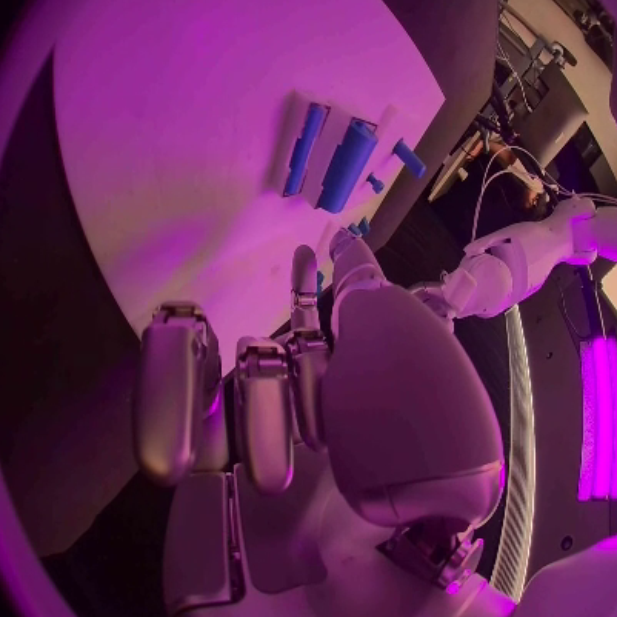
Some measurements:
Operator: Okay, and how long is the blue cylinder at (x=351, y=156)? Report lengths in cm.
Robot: Approx. 5.8 centimeters
